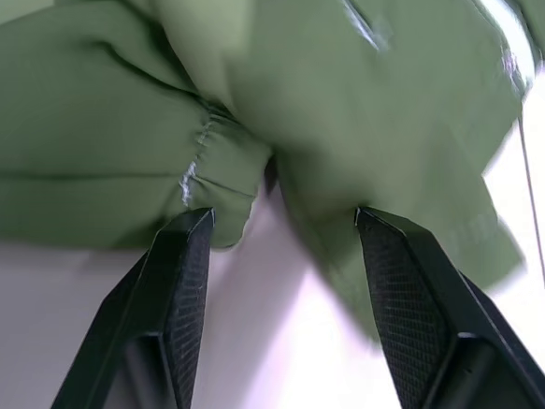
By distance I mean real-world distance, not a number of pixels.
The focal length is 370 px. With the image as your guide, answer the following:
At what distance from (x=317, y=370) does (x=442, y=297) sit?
0.068 m

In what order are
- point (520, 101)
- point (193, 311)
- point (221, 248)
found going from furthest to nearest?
point (520, 101) > point (221, 248) > point (193, 311)

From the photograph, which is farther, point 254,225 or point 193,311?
point 254,225

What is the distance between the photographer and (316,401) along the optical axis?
11.5 centimetres

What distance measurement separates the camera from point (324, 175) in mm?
107

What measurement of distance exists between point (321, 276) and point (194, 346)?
5.4cm

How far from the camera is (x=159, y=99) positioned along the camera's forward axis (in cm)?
9.5

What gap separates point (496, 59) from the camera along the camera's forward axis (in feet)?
0.616

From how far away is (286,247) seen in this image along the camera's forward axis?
0.116m

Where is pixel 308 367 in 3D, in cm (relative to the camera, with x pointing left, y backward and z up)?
(-1.1, -11.6, -5.1)

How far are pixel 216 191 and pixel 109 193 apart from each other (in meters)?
0.029

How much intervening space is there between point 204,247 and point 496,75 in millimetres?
178

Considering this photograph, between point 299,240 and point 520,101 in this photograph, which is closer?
point 299,240

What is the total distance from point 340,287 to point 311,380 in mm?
30

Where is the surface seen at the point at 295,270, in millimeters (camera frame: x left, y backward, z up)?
(-7, -117, -21)

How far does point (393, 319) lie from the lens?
3.09 inches

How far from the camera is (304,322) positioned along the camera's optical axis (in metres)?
0.117

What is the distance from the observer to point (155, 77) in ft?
0.309

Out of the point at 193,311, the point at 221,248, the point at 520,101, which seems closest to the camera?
the point at 193,311

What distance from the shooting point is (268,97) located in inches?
3.95

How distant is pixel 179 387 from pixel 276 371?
0.049 metres

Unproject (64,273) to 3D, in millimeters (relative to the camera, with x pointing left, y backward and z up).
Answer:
(46, -80, -15)

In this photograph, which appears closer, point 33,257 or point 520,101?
point 33,257
